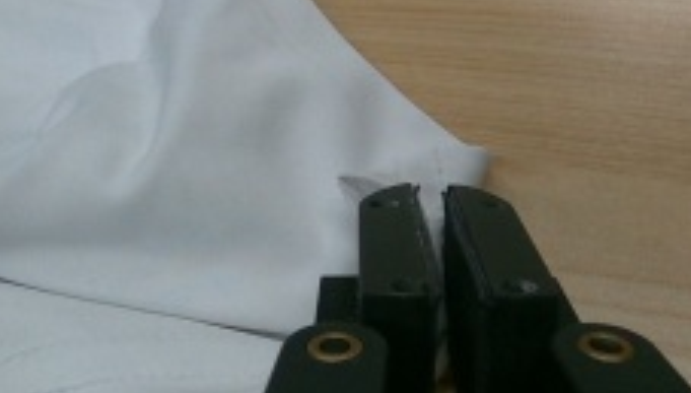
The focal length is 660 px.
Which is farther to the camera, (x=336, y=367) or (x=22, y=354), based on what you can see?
(x=22, y=354)

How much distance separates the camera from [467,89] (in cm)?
13.5

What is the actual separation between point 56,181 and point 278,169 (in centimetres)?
3.7

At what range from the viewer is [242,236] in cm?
10.5

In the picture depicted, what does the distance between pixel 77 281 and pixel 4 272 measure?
13 mm

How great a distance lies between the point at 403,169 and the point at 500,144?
2.9cm

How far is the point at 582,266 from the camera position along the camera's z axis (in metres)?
0.112

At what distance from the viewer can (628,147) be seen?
122 millimetres

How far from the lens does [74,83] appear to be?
0.137 m

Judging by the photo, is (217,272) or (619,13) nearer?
(217,272)

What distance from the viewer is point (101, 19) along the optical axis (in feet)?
0.515

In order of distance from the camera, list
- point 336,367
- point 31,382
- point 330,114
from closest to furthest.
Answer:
point 336,367, point 31,382, point 330,114

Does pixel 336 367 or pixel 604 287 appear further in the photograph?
pixel 604 287

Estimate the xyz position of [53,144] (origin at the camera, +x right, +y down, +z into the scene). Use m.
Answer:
(-0.052, -0.009, 0.119)

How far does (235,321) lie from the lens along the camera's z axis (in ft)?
0.322

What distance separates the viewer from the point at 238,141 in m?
0.119

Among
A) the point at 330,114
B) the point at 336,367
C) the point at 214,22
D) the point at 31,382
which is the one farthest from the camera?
the point at 214,22

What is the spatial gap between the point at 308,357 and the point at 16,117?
10.0cm

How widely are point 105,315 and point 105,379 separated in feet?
0.039

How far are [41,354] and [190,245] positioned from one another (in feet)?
0.091

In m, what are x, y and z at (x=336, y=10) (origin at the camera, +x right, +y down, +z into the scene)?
(-0.002, -0.042, 0.151)

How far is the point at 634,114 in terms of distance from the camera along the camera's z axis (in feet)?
0.410

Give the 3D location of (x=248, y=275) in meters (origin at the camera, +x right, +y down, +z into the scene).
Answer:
(-0.015, 0.012, 0.102)
